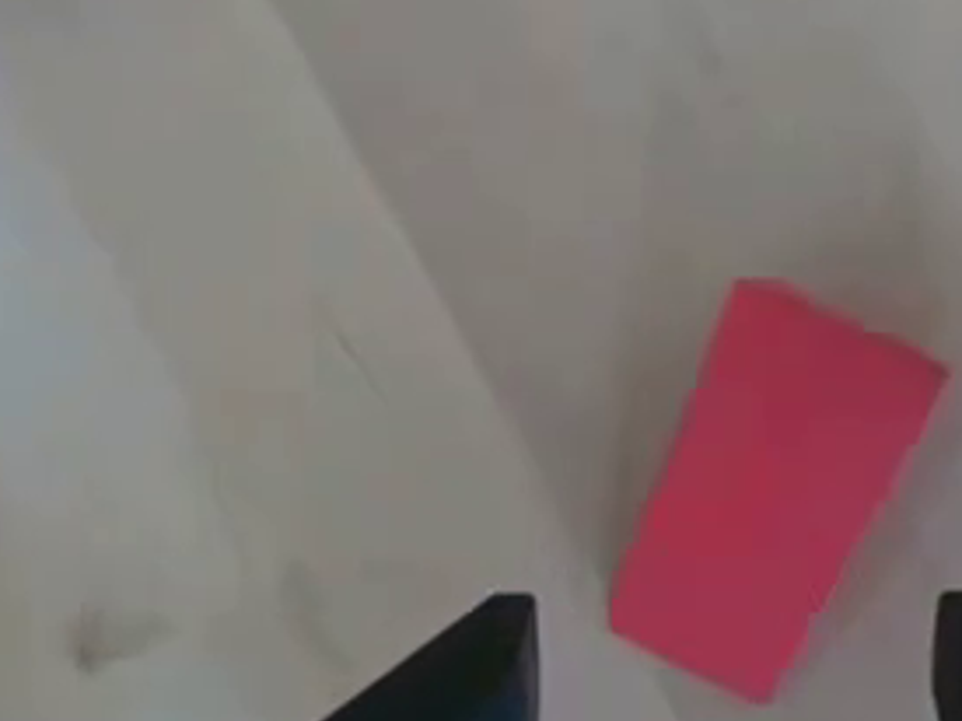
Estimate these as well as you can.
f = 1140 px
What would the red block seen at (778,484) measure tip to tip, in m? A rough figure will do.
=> 0.06 metres
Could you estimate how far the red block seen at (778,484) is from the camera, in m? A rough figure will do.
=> 0.17 metres
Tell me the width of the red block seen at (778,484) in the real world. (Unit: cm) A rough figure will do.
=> 3 centimetres
